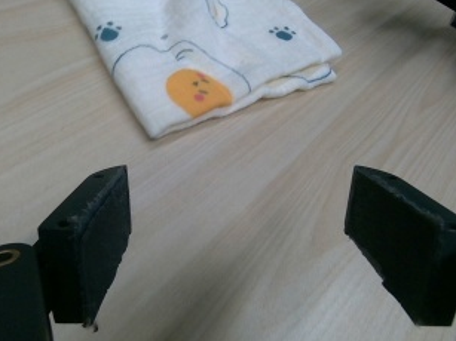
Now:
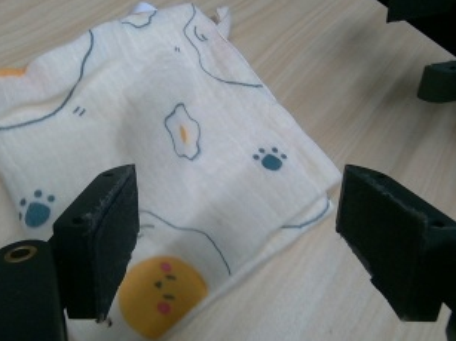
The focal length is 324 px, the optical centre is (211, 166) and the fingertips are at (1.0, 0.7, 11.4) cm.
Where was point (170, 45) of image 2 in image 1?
out of view
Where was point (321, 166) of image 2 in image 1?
[324, 41]
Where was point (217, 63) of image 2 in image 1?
out of view
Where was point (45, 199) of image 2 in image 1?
[114, 27]
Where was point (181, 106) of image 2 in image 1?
out of view
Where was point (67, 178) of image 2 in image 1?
[130, 20]
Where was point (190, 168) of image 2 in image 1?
[221, 32]
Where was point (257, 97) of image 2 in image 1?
out of view
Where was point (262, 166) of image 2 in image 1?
[276, 37]
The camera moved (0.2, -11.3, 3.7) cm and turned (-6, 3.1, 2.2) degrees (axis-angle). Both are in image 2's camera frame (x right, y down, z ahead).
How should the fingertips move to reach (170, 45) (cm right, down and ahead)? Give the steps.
Match in image 1: out of view, so can't triangulate
Estimated depth ≈ 19.5 cm
Right of the camera = (x - centre x) × depth / focal length = (170 - 211) × 19.5 / 324 = -2.5 cm
Down from the camera = (y - centre y) × depth / focal length = (45 - 166) × 19.5 / 324 = -7.3 cm
Offset = (right, down, depth) - fingertips = (-2.5, -7.3, 19.5) - (1.0, 0.7, 11.4) = (-3.5, -8.0, 8.1) cm
Between the fingers? no
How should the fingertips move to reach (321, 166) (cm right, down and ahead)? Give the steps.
Match in image 1: (324, 41)
Lens distortion: small
With the camera's turn undone = (324, 41) rotated by (6, -3.1, -2.2) degrees = (304, -1)
Shift in y = -1 - 166 = -167 px
Pixels from centre = -1 - 166 = -167 px
Depth = (focal length × move down - pixels from centre × move ahead) / shift = (324 × (-11.3) - (-167) × 3.7) / (-167) = (-3661.2 - (-617.9)) / (-167) = -3043.3 / (-167) = 18.2 cm
Right of the camera = (x - centre x) × depth / focal length = (321 - 211) × 18.2 / 324 = 6.2 cm
Down from the camera = (y - centre y) × depth / focal length = (166 - 166) × 18.2 / 324 = 0.0 cm
Offset = (right, down, depth) - fingertips = (6.2, 0.0, 18.2) - (1.0, 0.7, 11.4) = (5.2, -0.7, 6.8) cm
Between the fingers? no
